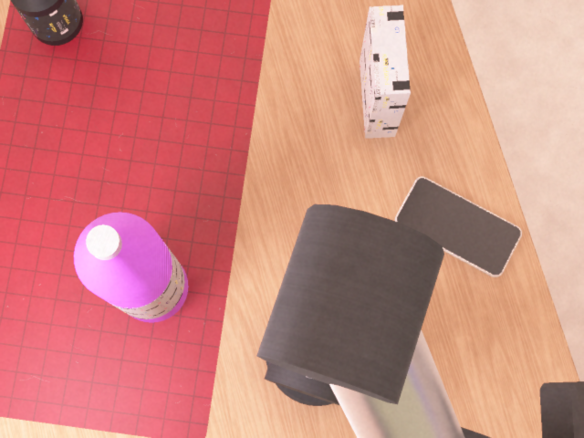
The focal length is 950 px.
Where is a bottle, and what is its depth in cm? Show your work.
Pixel: (130, 267)
Edge pixels: (110, 303), (155, 231)
Span in pixels = sqrt((155 - 110)^2 + (303 - 231)^2) = 85 px
Physical span: about 8.6 cm
Depth = focal length * physical span / span in pixels = 950 * 8.6 / 85 = 96.1 cm
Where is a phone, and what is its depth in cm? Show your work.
Pixel: (460, 226)
Edge pixels: (405, 198), (511, 255)
Span in pixels = sqrt((511 - 405)^2 + (255 - 198)^2) = 120 px
Physical span: about 14.8 cm
Depth = focal length * physical span / span in pixels = 950 * 14.8 / 120 = 117.2 cm
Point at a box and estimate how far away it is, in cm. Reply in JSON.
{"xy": [384, 71], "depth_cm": 105.1}
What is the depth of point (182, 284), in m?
1.12
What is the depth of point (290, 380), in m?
1.02
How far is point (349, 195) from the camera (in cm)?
119.5
